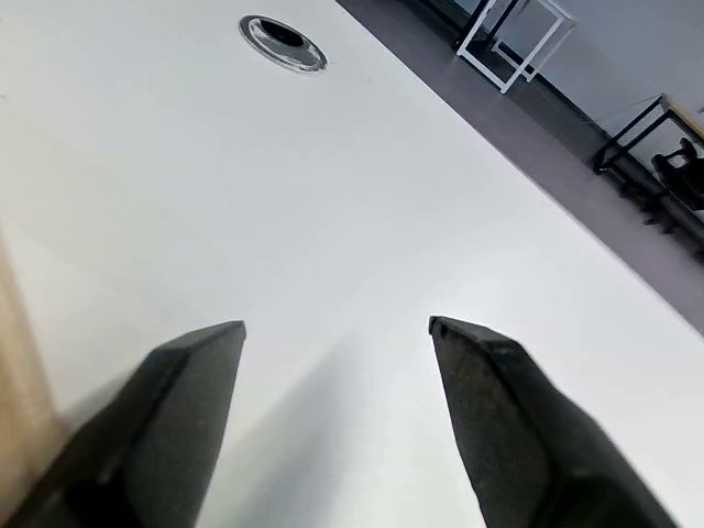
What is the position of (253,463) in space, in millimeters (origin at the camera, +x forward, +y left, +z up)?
(112, 32, -59)

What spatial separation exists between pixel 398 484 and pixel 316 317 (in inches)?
2.91

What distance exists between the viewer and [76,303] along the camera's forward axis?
0.11 m

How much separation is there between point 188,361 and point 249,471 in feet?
0.20

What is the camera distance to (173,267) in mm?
135

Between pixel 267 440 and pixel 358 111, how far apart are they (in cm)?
23.9

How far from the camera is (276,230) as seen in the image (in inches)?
6.61

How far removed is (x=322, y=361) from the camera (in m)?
0.14

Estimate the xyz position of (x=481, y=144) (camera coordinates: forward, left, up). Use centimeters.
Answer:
(32.2, -12.7, 13.6)

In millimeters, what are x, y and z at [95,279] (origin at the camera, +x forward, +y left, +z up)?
(120, 92, 2)

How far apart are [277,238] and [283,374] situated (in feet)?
0.23

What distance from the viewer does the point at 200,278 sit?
0.14m

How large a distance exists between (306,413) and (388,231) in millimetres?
121

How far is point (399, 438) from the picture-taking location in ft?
0.45

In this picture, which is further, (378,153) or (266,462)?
(378,153)

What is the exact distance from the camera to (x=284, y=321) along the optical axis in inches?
5.65

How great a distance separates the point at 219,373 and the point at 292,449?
0.05 meters

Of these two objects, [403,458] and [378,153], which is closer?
[403,458]

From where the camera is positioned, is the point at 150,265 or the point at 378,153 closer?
the point at 150,265

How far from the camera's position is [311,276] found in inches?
6.41

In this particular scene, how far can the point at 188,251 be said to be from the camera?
14.2 cm
